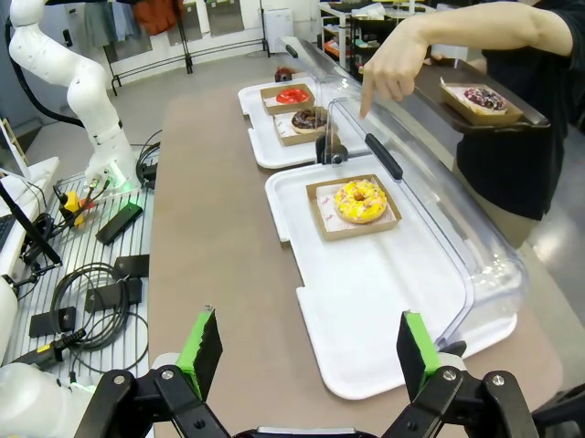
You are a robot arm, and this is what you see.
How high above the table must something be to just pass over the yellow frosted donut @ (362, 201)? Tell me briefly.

It reaches 3.9 cm.

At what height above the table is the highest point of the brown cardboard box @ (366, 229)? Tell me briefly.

Its top is 2.8 cm up.

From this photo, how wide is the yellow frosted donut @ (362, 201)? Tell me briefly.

9.2 cm

